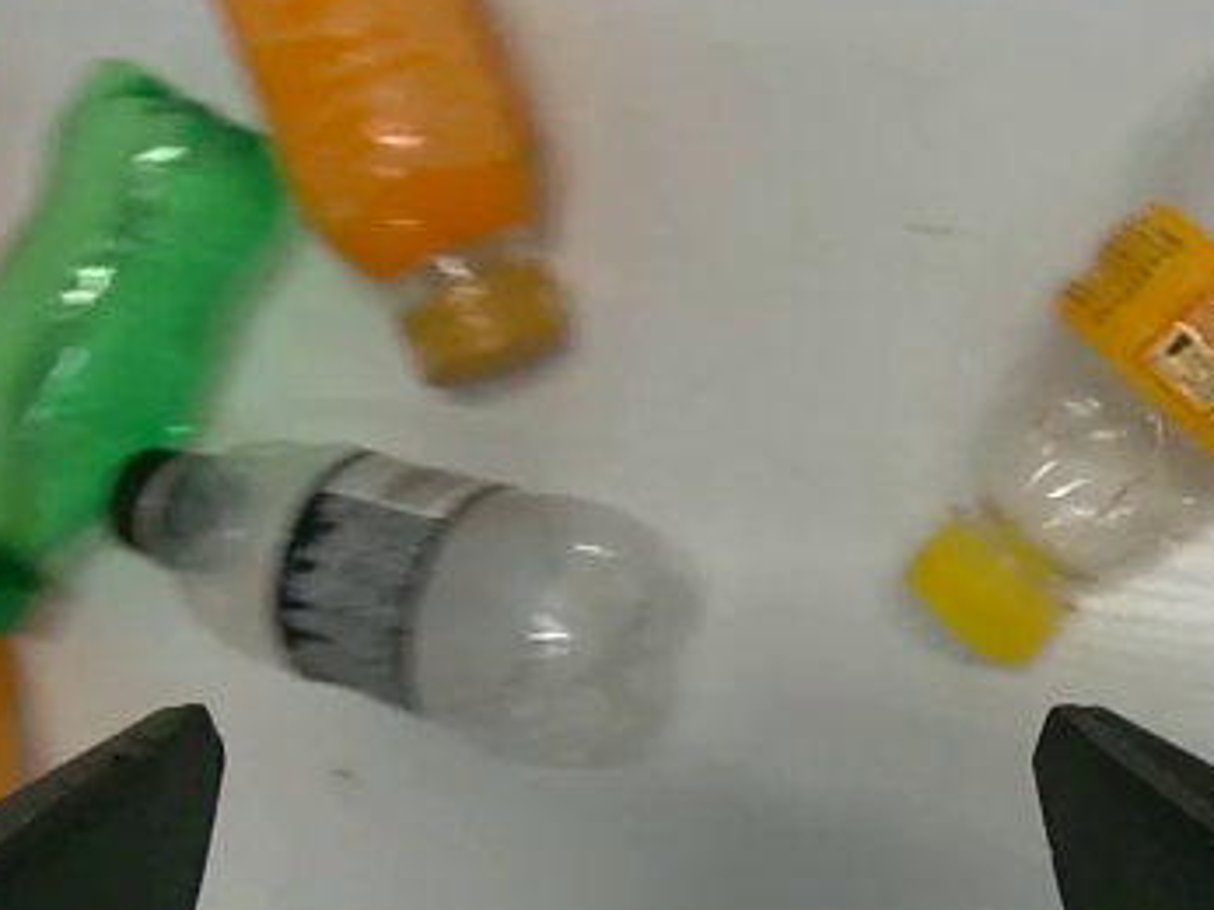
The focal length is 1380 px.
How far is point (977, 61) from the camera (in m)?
0.33
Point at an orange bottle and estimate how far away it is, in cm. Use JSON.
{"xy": [362, 26], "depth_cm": 31.9}
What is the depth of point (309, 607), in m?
0.31
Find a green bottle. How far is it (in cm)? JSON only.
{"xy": [99, 337], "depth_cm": 36.6}
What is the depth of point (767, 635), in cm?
32.9
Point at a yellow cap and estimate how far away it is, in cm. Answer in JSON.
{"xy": [991, 593], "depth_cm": 29.6}
